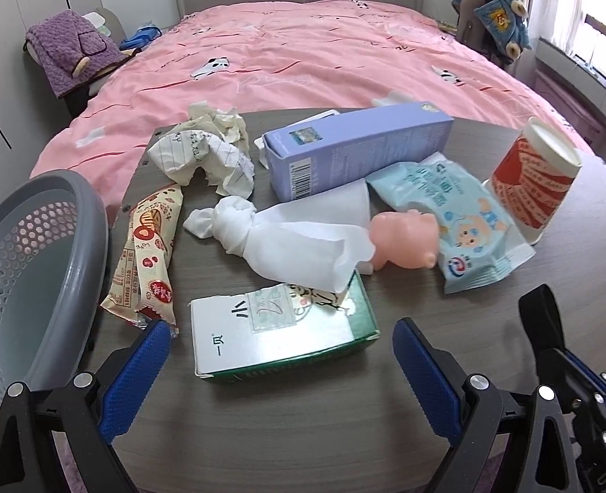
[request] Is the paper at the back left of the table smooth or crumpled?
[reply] The paper is crumpled.
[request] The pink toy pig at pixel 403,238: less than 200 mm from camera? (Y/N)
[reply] Y
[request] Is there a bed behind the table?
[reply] Yes, there is a bed behind the table.
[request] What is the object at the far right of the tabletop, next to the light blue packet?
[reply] It is a red and white paper cup.
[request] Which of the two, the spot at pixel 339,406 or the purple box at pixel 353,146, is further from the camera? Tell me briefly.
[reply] Looks like the purple box at pixel 353,146.
